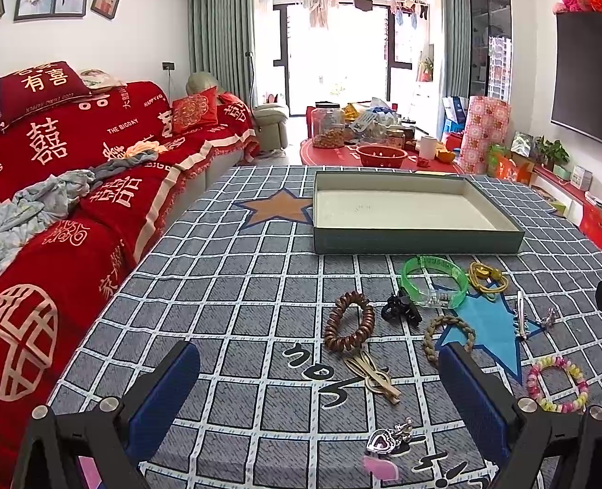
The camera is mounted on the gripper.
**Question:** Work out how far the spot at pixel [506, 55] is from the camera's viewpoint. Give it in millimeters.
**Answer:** 1772

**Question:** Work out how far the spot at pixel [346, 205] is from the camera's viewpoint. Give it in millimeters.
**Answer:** 442

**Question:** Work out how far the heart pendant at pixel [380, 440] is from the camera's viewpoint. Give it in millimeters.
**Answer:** 148

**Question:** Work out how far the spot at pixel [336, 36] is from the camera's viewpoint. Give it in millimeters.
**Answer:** 3697

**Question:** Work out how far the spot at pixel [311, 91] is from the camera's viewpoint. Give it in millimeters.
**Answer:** 4333

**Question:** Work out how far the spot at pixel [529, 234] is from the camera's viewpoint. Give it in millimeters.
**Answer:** 359

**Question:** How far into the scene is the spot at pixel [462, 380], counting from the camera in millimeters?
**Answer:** 79

